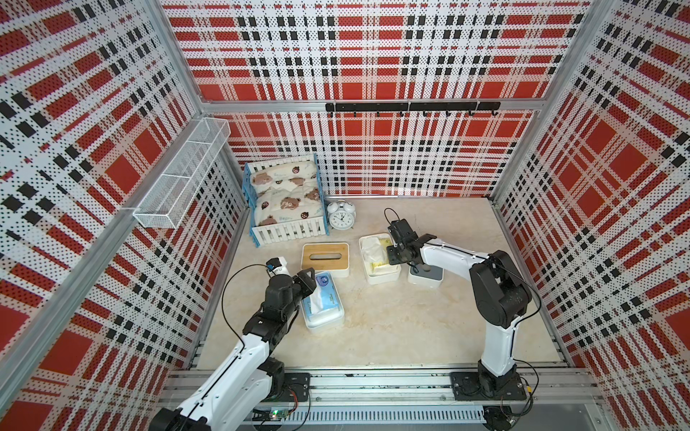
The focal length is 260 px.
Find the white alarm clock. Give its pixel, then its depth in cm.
(342, 214), 106.1 cm
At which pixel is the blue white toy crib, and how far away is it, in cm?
(285, 200), 108.9 cm
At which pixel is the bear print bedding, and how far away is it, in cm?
(284, 193), 113.3 cm
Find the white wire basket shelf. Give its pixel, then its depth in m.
(168, 200), 0.709 m
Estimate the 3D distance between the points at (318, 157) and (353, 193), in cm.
25.3
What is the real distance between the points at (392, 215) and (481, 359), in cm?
47.2
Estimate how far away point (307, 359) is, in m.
0.806
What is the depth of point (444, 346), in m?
0.822
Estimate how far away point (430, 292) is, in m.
0.933
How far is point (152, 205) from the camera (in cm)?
67.7
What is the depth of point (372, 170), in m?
1.186
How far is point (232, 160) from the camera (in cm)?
112.8
